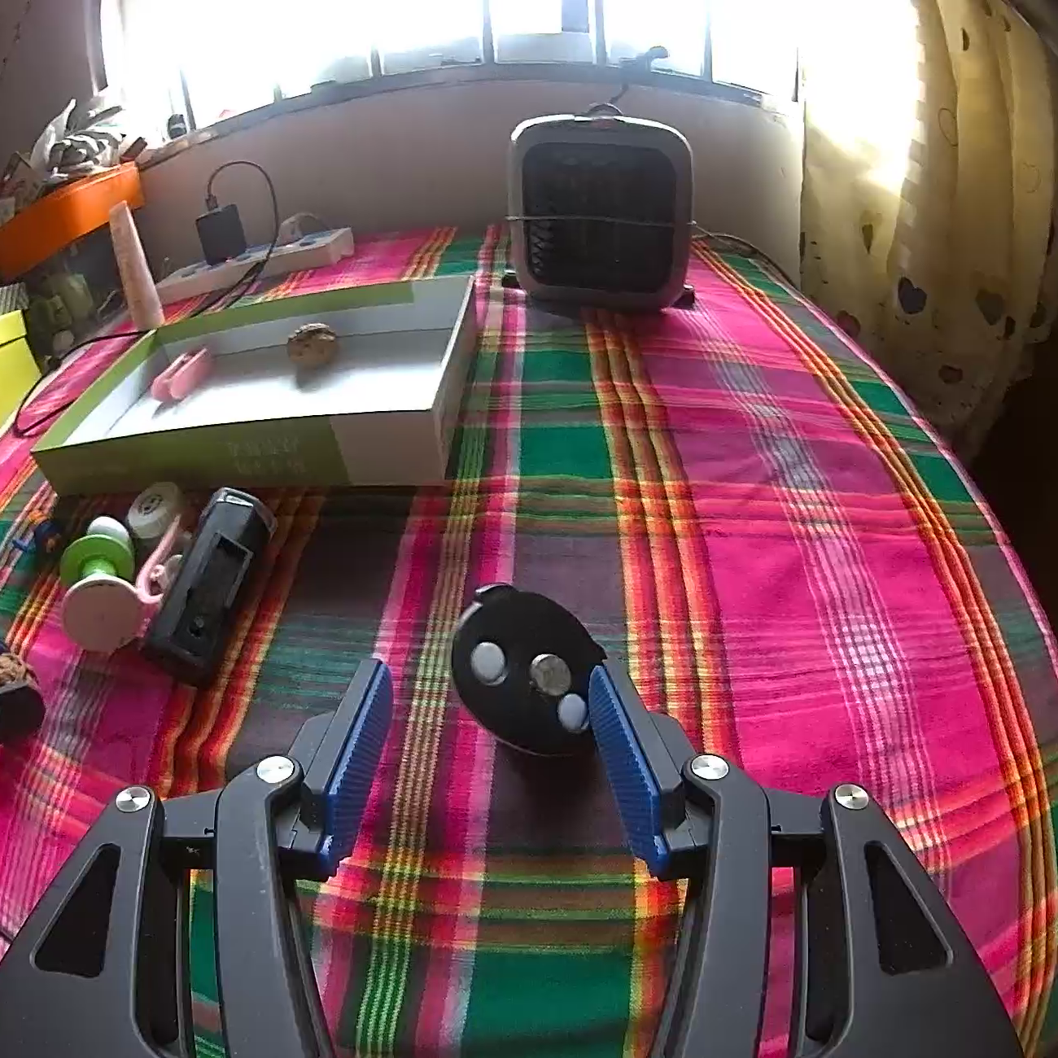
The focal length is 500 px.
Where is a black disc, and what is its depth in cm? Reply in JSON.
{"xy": [527, 668], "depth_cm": 11.9}
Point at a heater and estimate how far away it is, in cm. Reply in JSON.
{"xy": [601, 216], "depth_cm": 25.1}
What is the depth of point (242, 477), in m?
0.194
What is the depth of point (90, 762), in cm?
11.9
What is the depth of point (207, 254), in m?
0.443
